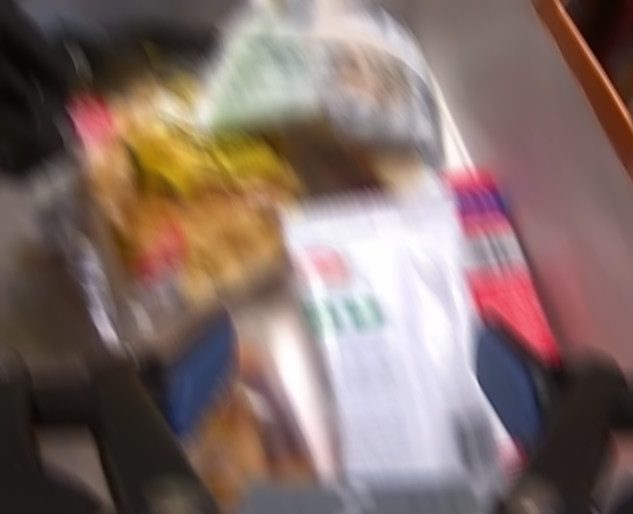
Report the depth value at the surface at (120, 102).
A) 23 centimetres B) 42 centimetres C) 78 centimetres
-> A) 23 centimetres
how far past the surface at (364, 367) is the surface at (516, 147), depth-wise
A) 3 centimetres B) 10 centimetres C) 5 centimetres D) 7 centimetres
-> A) 3 centimetres
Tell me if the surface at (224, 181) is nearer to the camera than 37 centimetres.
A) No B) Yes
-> B) Yes
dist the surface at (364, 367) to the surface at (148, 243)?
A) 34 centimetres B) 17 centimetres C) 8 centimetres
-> C) 8 centimetres
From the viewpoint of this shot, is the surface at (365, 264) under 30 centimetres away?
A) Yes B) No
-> A) Yes
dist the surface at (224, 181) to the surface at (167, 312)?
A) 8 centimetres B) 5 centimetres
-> B) 5 centimetres
